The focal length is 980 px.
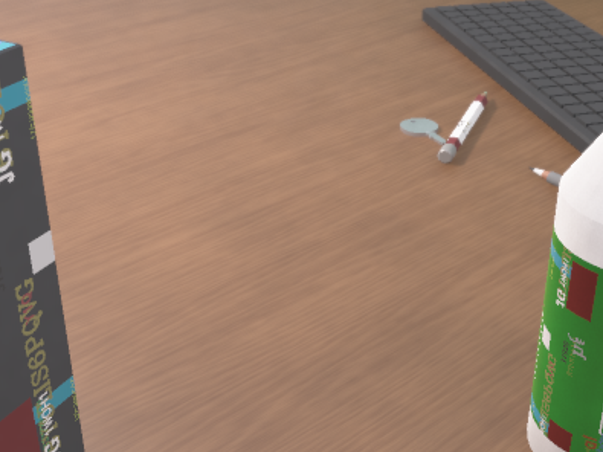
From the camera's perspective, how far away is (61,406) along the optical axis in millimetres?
382

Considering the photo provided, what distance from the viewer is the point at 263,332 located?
497 millimetres

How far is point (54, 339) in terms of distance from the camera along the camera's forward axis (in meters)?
0.368

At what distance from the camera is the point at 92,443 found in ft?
1.395

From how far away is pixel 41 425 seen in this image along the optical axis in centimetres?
37.3
